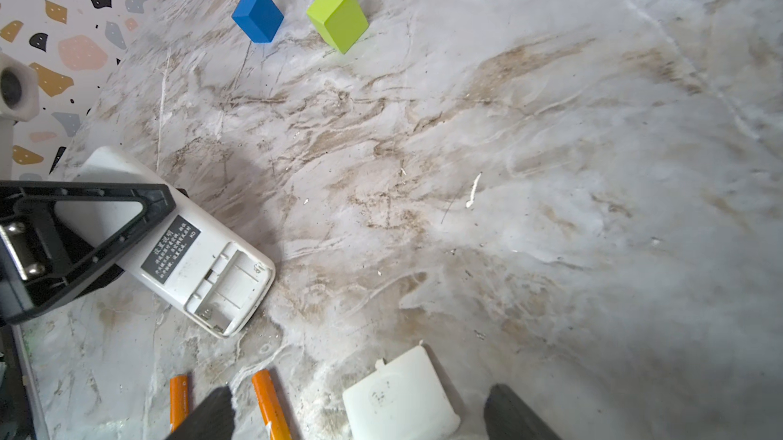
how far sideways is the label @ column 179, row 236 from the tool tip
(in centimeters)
10.9 centimeters left.
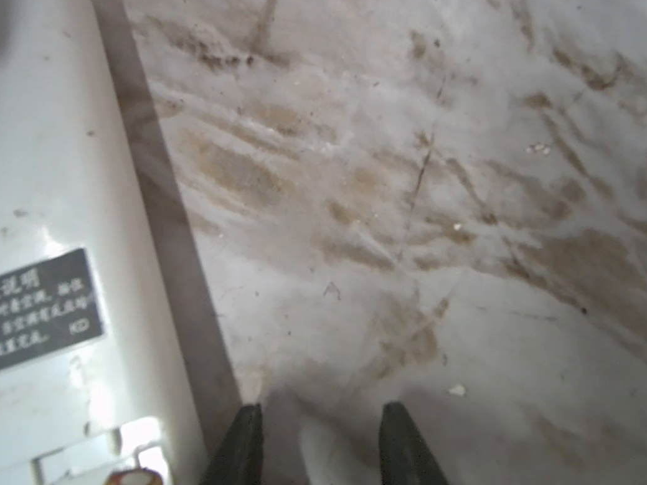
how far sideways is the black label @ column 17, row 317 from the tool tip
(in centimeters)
6.0 centimeters left.
